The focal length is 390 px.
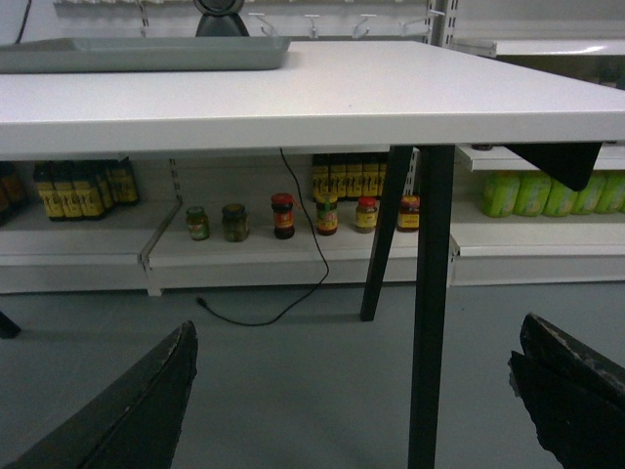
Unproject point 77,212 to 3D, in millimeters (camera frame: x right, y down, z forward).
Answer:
(-836, -97, 1330)

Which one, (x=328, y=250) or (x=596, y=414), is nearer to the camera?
(x=596, y=414)

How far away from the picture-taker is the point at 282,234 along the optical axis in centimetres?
123.9

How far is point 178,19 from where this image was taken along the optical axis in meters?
1.234

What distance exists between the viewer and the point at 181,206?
1467 mm

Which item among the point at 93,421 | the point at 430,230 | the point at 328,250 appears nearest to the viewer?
the point at 93,421

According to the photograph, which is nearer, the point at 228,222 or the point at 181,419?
the point at 181,419

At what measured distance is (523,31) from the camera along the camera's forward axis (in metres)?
1.274

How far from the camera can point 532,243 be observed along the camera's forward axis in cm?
122.3

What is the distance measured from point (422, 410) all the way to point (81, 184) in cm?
124.8

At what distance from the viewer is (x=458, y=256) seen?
1226 mm

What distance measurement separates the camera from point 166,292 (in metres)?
1.280

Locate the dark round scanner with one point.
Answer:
(223, 9)

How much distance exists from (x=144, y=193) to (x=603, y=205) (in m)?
1.685

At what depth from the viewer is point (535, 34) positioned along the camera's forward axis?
1277 mm

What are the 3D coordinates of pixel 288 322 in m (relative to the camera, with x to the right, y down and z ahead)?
(-0.096, 0.245, 1.164)

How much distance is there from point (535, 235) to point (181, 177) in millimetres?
1260

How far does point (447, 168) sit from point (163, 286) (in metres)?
1.038
